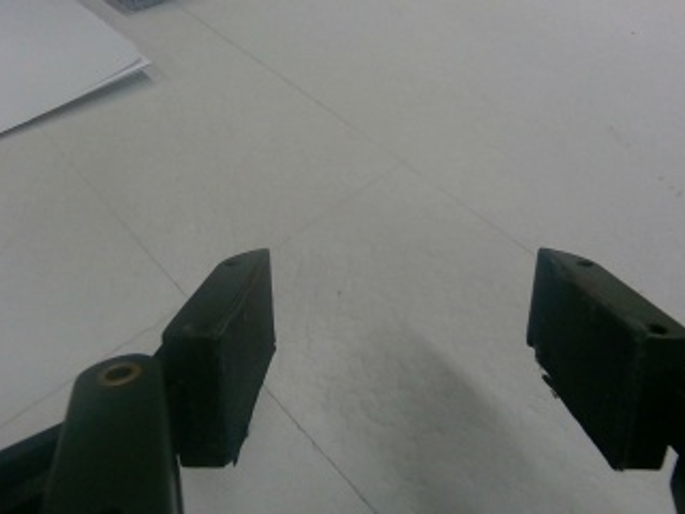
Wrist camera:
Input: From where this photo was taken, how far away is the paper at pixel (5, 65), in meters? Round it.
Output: About 0.20 m
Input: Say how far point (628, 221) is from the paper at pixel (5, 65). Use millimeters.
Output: About 254 mm
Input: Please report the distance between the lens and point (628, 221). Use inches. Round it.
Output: About 7 in
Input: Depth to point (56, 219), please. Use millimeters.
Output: About 152 mm
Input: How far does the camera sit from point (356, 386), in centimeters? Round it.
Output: About 12 cm
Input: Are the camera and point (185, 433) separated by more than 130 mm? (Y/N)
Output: N
